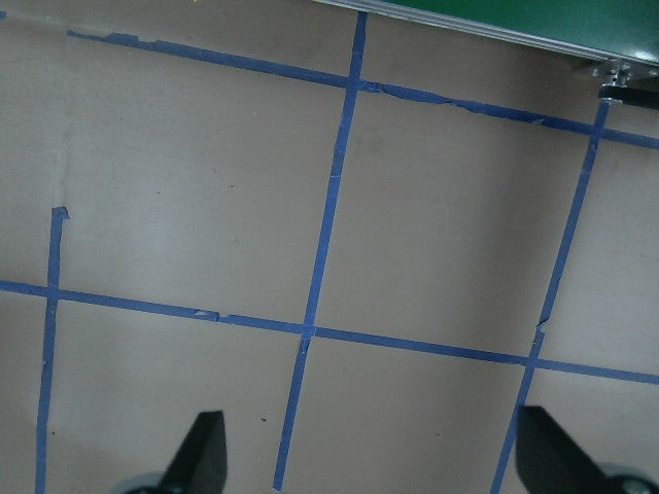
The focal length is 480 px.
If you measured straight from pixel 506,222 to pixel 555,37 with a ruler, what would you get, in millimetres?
roughly 170 mm
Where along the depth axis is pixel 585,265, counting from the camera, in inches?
roughly 19.0 in
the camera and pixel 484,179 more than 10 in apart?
yes
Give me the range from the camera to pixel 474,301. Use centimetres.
roughly 48.2 cm
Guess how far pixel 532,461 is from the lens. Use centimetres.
roughly 13.3 cm
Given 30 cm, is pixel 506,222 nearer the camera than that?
no
